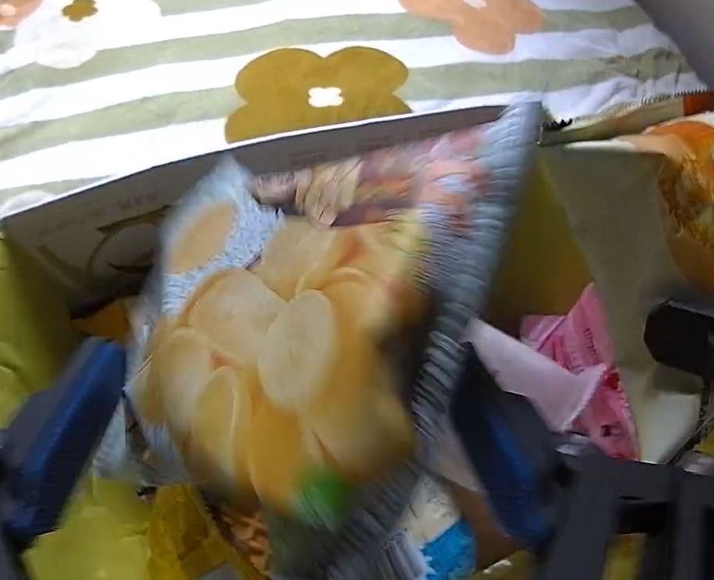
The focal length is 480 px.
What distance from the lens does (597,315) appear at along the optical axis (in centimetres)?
20.6

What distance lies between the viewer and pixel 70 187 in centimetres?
53.6

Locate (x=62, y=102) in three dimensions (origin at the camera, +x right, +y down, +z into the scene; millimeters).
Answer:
(-444, -277, 595)

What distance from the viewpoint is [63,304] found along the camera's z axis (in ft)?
0.767

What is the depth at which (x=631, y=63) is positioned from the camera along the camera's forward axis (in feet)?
2.535

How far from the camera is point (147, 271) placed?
0.859 ft

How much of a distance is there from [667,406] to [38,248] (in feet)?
0.913

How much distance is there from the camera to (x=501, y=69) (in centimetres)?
72.2

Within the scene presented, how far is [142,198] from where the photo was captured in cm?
21.7

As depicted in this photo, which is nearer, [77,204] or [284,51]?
[77,204]

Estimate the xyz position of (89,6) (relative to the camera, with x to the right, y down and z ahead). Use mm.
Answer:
(-472, -504, 663)

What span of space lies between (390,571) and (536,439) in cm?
12.7

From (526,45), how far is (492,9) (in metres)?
0.106

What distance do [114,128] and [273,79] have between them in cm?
24.2

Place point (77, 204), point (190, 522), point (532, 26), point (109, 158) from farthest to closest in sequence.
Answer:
point (532, 26)
point (109, 158)
point (77, 204)
point (190, 522)

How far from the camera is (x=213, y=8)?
2.325 feet

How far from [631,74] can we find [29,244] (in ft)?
3.215

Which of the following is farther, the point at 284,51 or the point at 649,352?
the point at 284,51

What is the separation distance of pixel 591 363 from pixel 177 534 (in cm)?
19.3

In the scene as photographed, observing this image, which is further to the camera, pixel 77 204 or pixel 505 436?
pixel 77 204

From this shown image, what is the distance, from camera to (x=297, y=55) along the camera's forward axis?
67.4 cm

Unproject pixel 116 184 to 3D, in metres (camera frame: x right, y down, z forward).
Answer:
(-0.113, -0.048, 0.204)

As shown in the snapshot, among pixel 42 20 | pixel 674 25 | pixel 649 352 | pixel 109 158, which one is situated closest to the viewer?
pixel 649 352
